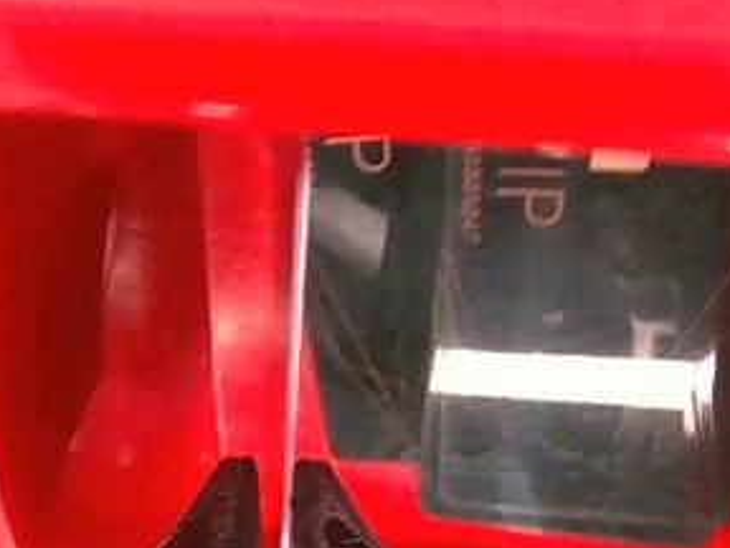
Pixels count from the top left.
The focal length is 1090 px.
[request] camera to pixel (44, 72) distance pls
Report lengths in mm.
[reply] 95
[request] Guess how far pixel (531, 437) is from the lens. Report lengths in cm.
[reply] 19.7
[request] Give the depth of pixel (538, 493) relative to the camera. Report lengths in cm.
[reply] 20.3
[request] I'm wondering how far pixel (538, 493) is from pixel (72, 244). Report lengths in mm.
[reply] 103
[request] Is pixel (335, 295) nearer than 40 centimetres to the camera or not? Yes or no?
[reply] yes
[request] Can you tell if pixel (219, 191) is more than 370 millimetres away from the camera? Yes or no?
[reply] no
